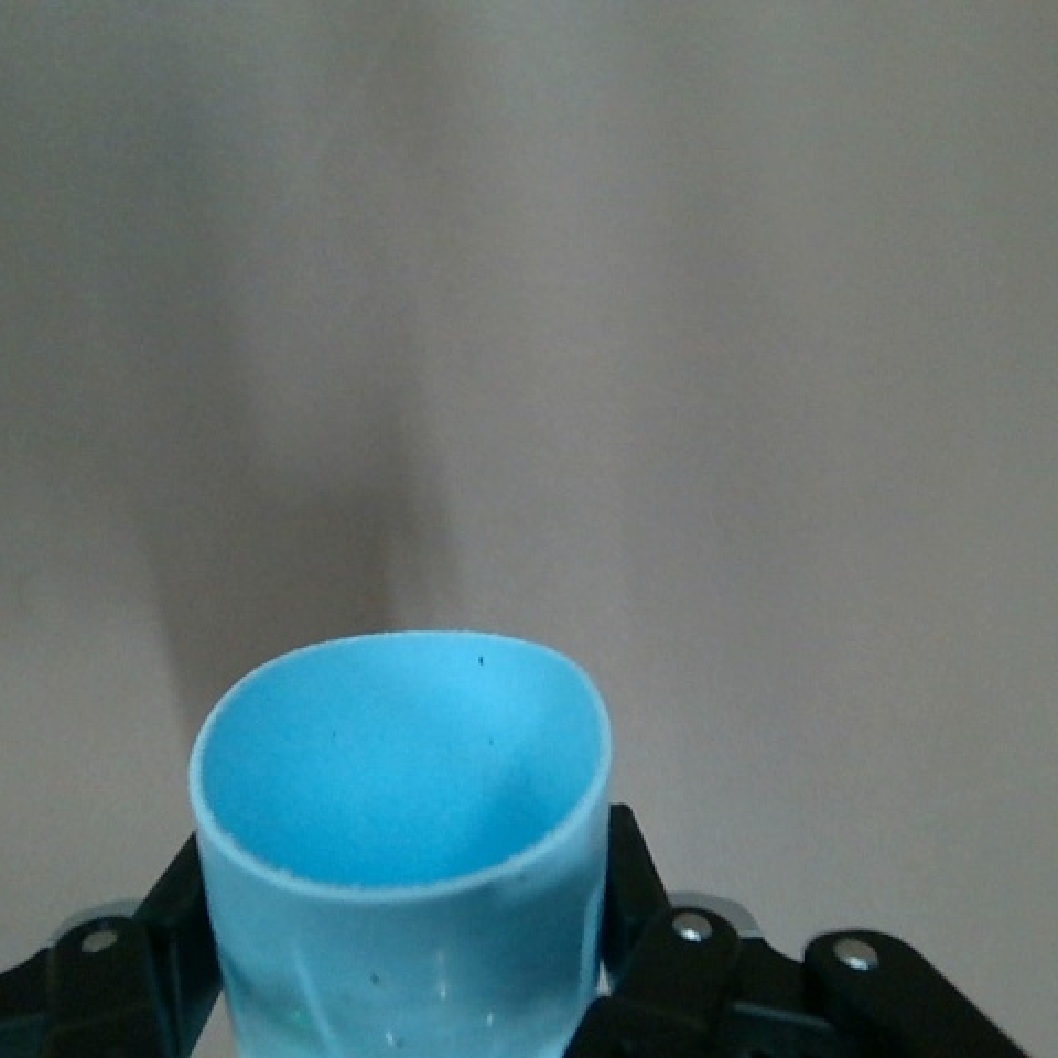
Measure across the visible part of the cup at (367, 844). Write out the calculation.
Physical size ≈ 5.8 cm
Endpoints: (199, 844), (605, 844)
Size in the image = 605 − 199 = 406 px
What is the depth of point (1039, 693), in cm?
28.0
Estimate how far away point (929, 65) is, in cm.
26.5
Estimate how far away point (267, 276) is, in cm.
23.6
